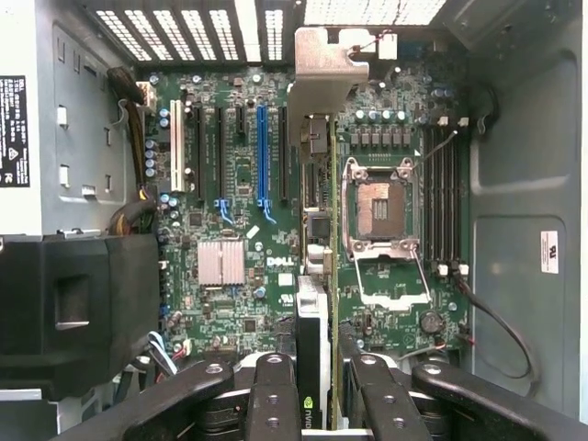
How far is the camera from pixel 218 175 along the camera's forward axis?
0.355 metres

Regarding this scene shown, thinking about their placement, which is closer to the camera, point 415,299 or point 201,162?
point 415,299

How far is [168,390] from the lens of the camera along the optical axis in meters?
0.089

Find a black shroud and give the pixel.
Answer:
(78, 312)

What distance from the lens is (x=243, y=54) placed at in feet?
1.083

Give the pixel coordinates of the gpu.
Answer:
[312, 276]

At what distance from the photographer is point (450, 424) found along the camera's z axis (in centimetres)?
9.4

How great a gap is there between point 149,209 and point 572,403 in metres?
0.334

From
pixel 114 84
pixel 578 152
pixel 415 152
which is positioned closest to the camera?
pixel 578 152

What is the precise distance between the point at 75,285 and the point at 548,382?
330 mm

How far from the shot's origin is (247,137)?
0.356 metres

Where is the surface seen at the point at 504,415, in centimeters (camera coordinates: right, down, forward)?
(4.7, 4.2, 7.9)

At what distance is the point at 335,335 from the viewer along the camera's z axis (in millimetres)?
128

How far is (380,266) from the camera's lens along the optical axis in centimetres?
36.2

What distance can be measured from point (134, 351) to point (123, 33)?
25.2 cm

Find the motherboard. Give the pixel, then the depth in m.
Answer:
(229,184), 0.356 m

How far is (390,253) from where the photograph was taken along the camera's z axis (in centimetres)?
35.1

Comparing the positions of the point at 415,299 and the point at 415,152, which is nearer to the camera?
the point at 415,299

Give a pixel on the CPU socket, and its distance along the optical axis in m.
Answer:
(377,207), 0.359 m

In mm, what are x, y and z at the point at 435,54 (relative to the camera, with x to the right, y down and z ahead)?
(140, -168, 354)
